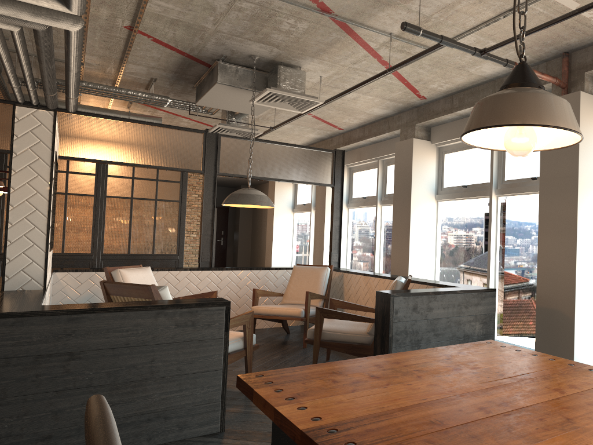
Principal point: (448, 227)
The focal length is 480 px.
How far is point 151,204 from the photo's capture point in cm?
733

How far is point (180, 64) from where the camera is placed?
524cm

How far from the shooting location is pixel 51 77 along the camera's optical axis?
15.2 ft

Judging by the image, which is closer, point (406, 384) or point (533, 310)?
point (406, 384)

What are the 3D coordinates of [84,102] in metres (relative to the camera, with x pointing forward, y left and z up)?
(6.94, 5.26, 1.79)

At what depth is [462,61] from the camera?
4930 mm

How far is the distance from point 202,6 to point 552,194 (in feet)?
11.2

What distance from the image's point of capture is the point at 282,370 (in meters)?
1.65

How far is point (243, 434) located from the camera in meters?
3.04

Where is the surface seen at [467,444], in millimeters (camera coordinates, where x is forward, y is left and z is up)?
(1096, -43, -493)

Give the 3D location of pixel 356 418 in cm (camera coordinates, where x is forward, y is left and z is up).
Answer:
(123, 24, -49)

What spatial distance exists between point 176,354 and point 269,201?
7.32ft

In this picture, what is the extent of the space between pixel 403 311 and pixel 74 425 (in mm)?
2142

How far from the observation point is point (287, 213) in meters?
11.2

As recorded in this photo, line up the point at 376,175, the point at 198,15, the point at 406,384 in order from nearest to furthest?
1. the point at 406,384
2. the point at 198,15
3. the point at 376,175

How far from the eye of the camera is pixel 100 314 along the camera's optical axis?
8.78 feet

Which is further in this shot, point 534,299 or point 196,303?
point 534,299

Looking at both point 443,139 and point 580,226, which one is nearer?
point 580,226

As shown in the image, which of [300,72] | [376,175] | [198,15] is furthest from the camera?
[376,175]

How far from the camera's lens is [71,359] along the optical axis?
2596mm

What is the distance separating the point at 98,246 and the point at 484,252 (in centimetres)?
554

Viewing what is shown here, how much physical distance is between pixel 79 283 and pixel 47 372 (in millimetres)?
3459

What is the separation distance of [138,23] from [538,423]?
484 cm
